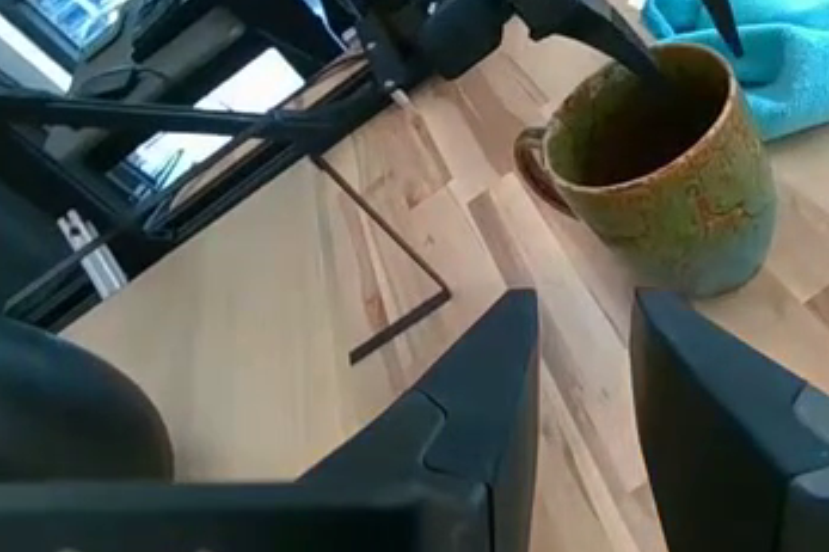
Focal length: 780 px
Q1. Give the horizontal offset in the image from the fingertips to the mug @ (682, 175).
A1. Right: 6.0 cm

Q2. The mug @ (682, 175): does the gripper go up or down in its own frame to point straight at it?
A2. Down

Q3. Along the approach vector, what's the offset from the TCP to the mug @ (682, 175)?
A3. 22.5 cm

